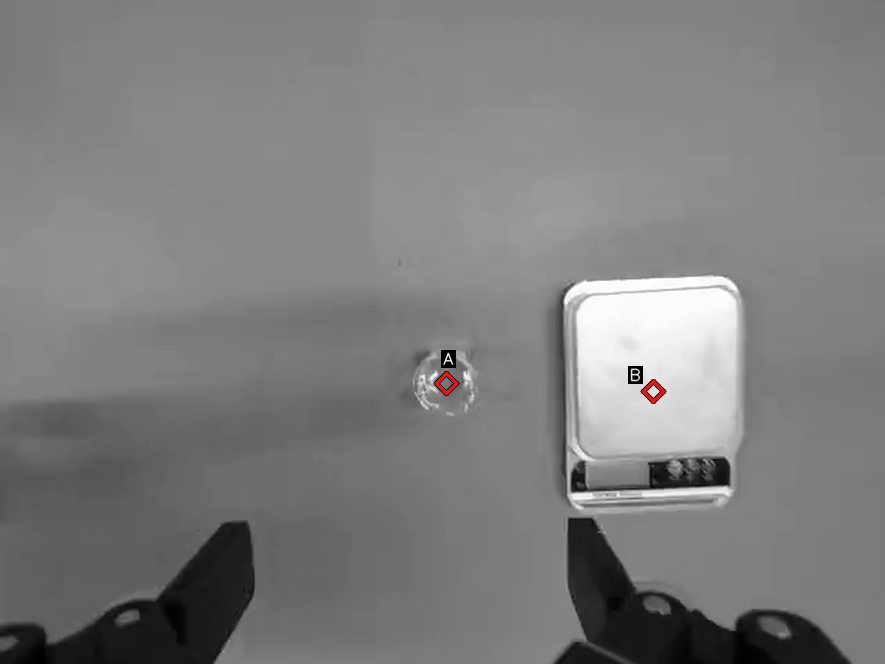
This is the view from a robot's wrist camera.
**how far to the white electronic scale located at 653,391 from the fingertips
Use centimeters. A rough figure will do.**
34

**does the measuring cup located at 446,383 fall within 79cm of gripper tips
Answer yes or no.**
yes

